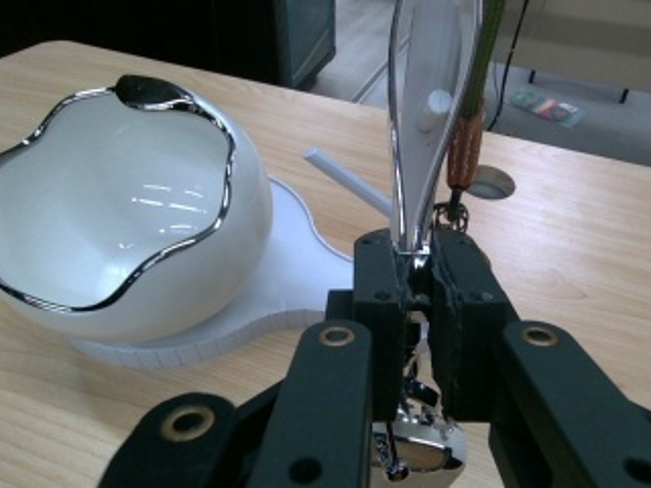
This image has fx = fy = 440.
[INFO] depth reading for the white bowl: 25.8 cm
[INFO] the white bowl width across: 12.0 cm
